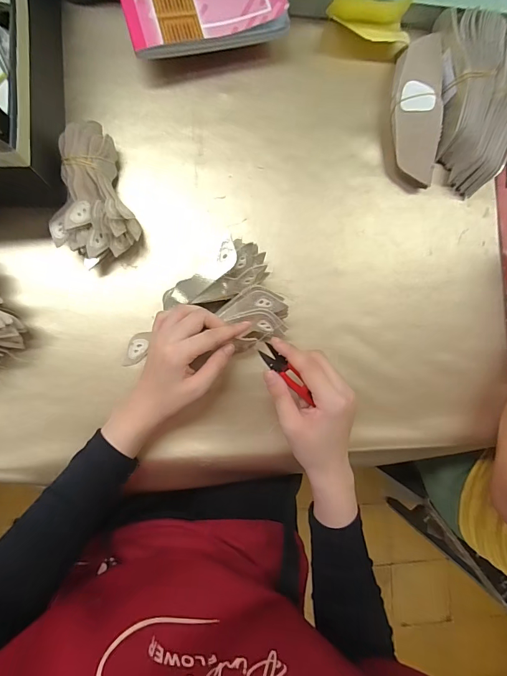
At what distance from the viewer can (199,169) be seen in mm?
418

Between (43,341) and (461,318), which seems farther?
(461,318)

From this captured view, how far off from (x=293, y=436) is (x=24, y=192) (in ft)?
1.640

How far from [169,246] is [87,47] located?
0.240m

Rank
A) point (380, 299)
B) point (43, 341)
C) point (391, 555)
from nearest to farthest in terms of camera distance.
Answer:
1. point (43, 341)
2. point (380, 299)
3. point (391, 555)

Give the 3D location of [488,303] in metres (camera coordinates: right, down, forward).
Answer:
(0.292, -0.043, 0.448)

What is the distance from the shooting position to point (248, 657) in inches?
10.15

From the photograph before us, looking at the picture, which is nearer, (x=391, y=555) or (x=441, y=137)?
(x=441, y=137)

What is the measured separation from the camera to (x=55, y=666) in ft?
0.735

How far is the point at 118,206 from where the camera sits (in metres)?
0.364

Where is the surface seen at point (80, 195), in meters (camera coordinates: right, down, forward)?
(-0.175, -0.143, 0.362)

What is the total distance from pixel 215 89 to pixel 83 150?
0.564 feet

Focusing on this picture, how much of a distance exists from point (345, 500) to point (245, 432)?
12.8cm

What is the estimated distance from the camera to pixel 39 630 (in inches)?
10.21

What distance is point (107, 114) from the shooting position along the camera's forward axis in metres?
0.407

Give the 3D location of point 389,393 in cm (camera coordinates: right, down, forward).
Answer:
(16.4, 6.7, 43.5)

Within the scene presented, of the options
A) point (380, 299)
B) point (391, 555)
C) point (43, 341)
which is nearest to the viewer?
point (43, 341)

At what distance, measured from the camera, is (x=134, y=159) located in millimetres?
410

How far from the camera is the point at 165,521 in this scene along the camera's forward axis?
1.374 feet

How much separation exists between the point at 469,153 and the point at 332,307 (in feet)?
0.778

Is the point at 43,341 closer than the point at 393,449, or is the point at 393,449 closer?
the point at 43,341

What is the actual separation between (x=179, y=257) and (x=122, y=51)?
0.243 metres

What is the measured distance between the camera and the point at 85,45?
1.334 ft
